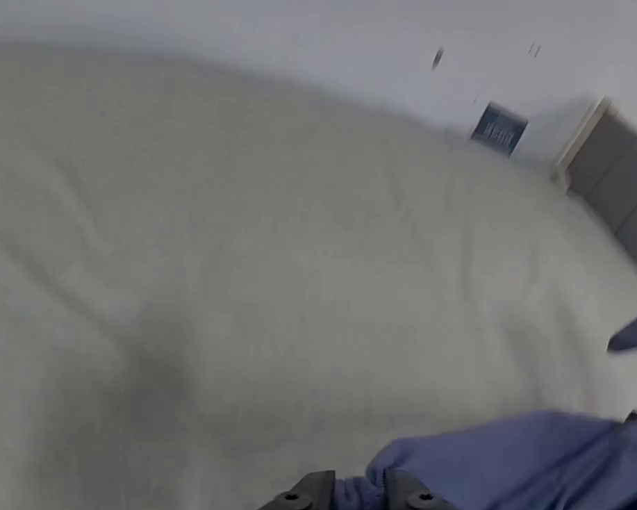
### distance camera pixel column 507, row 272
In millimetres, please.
569 millimetres

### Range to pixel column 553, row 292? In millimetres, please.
583 millimetres

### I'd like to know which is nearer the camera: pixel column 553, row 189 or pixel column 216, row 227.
Pixel column 216, row 227

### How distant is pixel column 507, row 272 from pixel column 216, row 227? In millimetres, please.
433 millimetres

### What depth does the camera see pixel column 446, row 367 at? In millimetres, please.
385 millimetres

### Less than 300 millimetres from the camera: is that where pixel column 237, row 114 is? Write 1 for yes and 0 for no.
0

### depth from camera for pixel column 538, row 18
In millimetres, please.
893 millimetres

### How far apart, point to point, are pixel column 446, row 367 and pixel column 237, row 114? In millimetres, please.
531 millimetres

